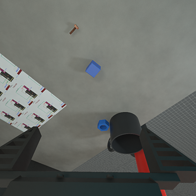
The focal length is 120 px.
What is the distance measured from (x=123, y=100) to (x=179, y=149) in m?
2.129

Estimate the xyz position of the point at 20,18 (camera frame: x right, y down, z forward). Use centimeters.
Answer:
(-14.7, -15.2, 22.3)

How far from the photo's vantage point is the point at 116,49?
247 mm

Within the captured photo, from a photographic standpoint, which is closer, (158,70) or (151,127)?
(158,70)

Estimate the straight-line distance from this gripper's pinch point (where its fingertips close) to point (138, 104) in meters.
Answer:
0.231

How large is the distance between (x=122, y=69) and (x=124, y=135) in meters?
0.216

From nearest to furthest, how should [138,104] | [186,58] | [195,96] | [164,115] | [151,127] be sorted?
[186,58], [138,104], [195,96], [164,115], [151,127]

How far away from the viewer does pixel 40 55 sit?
261mm

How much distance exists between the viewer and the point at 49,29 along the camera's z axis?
0.759 ft

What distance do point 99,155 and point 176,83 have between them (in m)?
2.048

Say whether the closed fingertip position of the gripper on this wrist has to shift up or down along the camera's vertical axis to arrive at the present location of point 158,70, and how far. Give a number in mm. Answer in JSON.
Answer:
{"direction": "up", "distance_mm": 99}

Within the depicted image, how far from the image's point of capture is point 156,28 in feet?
0.732

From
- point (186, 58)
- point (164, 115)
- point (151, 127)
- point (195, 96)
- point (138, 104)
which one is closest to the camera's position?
point (186, 58)

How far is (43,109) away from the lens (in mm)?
349

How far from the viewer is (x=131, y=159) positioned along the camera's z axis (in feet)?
6.807

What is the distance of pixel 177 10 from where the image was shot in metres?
0.206

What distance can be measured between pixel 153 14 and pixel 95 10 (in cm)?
10.5

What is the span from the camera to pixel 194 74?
27.0 cm

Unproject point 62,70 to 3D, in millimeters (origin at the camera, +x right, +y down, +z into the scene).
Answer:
(-83, -64, 279)

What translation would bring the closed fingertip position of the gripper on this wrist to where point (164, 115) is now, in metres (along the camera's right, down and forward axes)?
(0.844, 0.181, 1.347)

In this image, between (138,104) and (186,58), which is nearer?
(186,58)

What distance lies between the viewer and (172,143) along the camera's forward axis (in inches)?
70.11

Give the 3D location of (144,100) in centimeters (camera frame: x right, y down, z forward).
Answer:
(12.6, 0.8, 31.7)

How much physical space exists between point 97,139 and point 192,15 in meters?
0.397

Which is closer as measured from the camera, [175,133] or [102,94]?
[102,94]

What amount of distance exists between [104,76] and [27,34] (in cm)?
18.1
